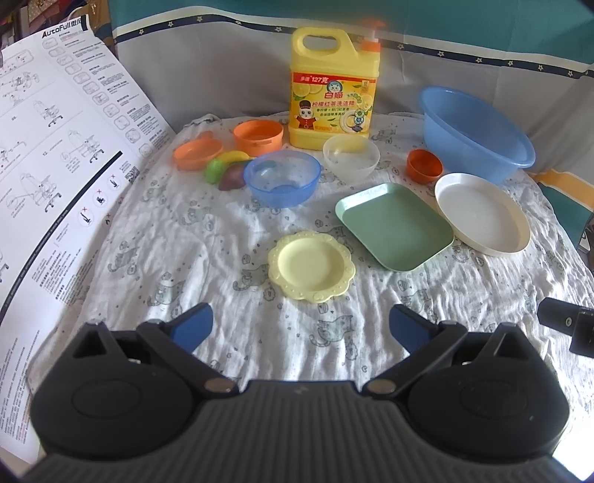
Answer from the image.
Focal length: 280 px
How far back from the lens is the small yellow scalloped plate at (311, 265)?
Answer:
Somewhere near 31.7 centimetres.
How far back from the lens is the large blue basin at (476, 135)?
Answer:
Somewhere near 53.8 centimetres.
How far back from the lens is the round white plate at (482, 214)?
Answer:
Somewhere near 38.9 centimetres.
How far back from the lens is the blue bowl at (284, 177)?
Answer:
Somewhere near 42.9 centimetres.
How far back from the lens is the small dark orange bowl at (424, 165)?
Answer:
Somewhere near 44.0 centimetres.
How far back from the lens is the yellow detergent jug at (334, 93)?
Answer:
Somewhere near 41.1 centimetres.
